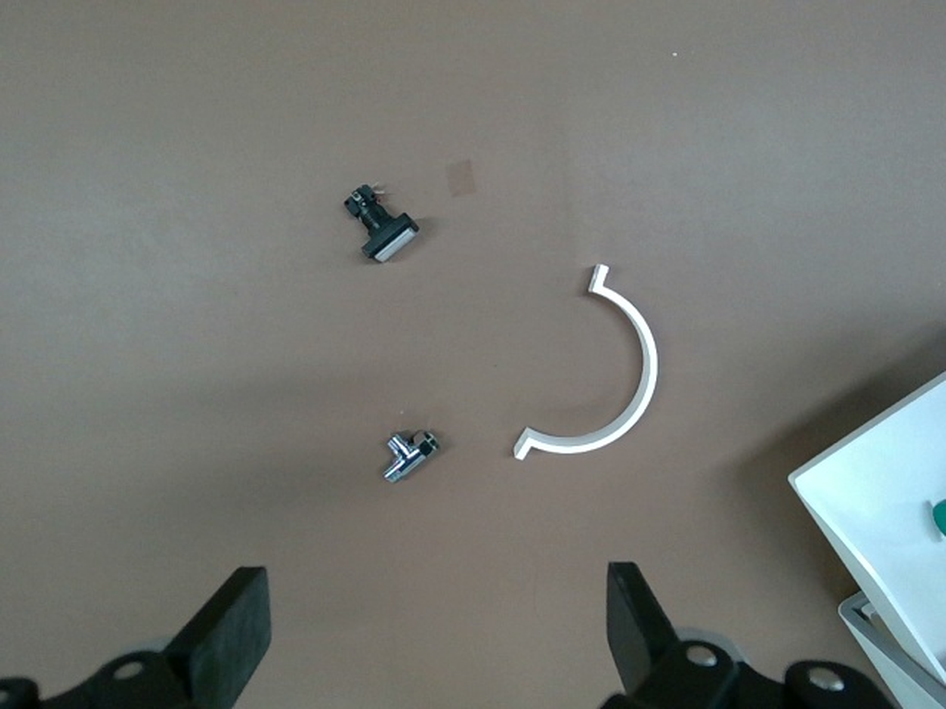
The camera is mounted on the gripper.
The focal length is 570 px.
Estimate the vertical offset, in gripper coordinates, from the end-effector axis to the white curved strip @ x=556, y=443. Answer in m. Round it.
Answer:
0.05 m down
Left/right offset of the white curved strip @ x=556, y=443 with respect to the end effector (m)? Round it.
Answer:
0.08 m to the right
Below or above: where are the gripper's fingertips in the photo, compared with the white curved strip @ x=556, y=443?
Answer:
Below
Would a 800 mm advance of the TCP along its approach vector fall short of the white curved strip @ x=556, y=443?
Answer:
No
